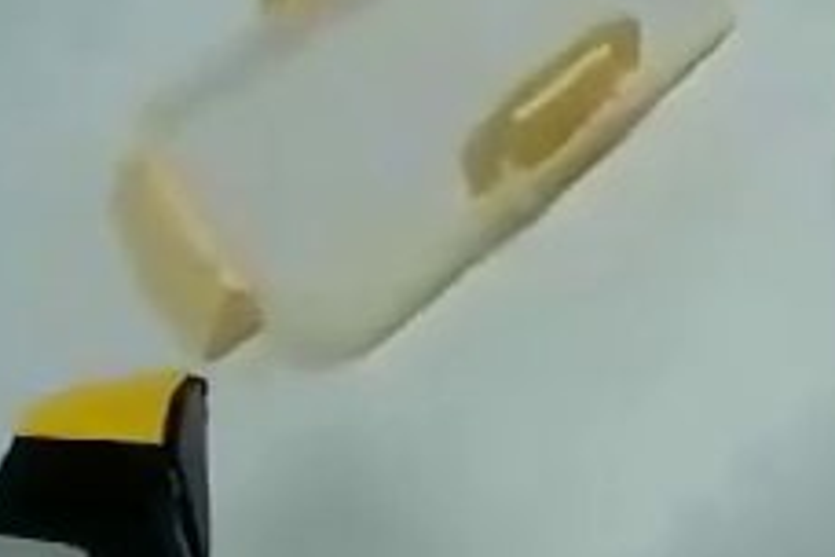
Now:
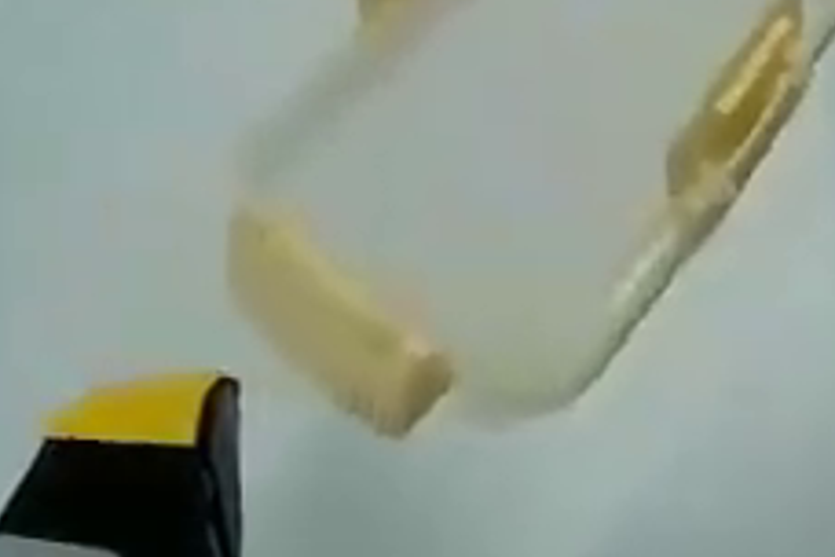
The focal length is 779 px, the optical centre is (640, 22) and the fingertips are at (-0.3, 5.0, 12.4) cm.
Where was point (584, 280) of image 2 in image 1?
[393, 255]
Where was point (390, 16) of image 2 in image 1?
[290, 9]
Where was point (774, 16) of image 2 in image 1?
[594, 42]
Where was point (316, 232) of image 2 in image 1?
[186, 181]
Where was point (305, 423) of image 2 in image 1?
[145, 340]
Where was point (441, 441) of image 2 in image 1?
[246, 371]
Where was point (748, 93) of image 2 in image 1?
[550, 108]
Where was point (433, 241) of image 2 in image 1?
[279, 205]
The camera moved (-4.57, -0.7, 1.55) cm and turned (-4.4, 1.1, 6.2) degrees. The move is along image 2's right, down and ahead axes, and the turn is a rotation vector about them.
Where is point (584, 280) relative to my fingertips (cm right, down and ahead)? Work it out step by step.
In image 1: (393, 255)
Lens distortion: too large to triangulate
Depth by eye ≈ 16.5 cm
Right of the camera ≈ -1.2 cm
Down from the camera ≈ 5.7 cm
Offset = (right, down, depth) - fingertips = (-1.2, 5.7, 16.5) - (-0.3, 5.0, 12.4) = (-0.9, 0.7, 4.1) cm
Between the fingers? no
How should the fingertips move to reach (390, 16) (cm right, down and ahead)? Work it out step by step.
In image 1: (290, 9)
Lens distortion: too large to triangulate
Depth by eye ≈ 21.0 cm
Right of the camera ≈ -7.0 cm
Down from the camera ≈ -0.2 cm
Offset = (right, down, depth) - fingertips = (-7.0, -0.2, 21.0) - (-0.3, 5.0, 12.4) = (-6.7, -5.2, 8.6) cm
Between the fingers? no
